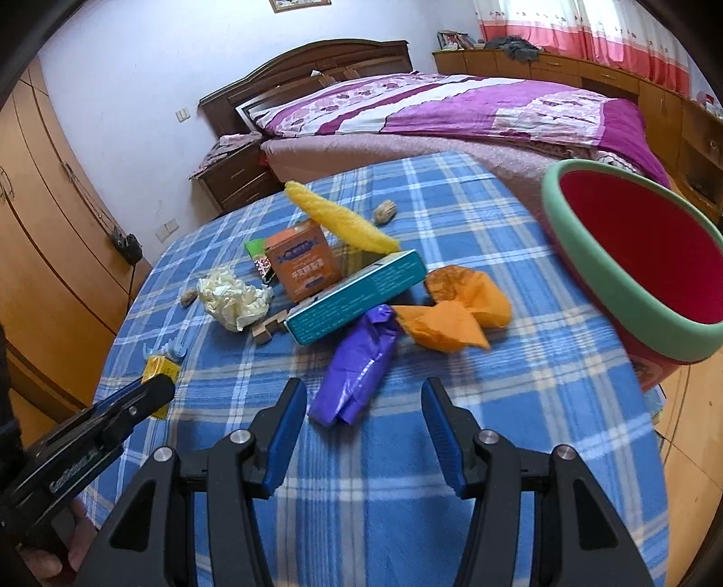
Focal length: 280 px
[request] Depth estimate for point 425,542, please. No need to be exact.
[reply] Approx. 10 cm.
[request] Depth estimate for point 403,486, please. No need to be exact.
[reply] Approx. 12 cm.
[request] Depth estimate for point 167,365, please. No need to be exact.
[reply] Approx. 15 cm.
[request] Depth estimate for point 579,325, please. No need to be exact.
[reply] Approx. 14 cm.
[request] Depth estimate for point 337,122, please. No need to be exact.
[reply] Approx. 106 cm.
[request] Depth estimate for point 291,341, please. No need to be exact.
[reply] Approx. 20 cm.
